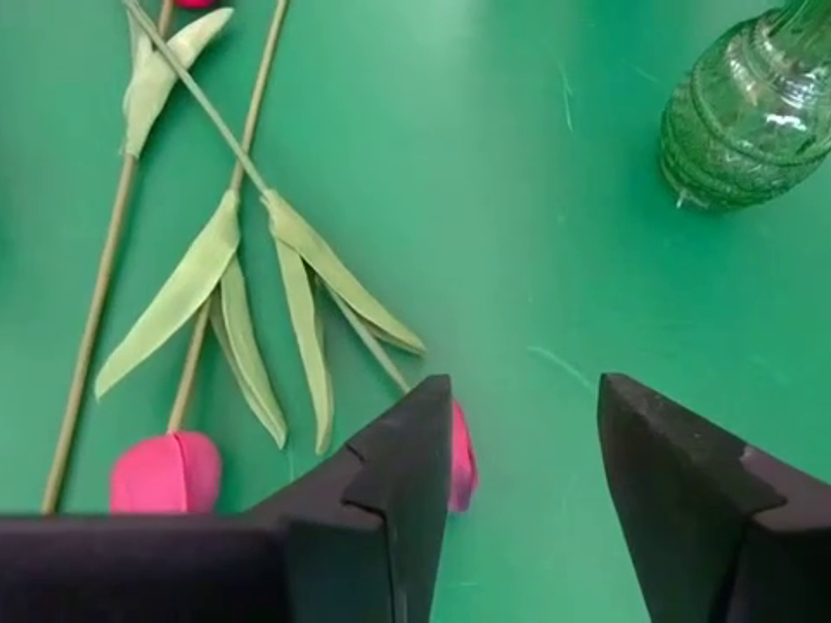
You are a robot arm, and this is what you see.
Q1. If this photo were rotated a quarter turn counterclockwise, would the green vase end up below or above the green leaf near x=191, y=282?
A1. above

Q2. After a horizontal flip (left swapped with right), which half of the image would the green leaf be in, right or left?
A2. right

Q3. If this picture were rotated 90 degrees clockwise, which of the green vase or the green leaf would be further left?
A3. the green leaf

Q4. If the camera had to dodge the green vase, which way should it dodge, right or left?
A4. left

